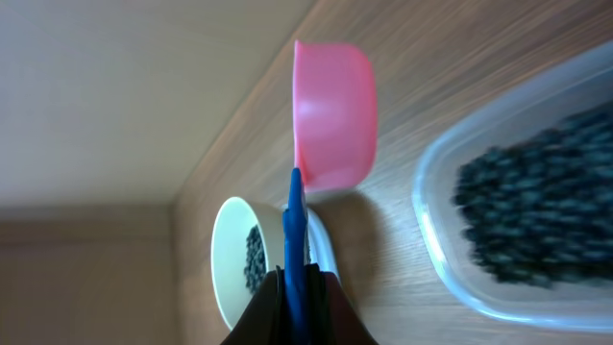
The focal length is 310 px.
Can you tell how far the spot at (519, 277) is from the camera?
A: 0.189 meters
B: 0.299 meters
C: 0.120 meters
A
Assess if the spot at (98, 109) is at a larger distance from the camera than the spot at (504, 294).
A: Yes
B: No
A
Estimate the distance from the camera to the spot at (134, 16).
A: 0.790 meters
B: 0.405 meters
B
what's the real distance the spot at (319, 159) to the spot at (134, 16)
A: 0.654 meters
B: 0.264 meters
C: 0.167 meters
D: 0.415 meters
D
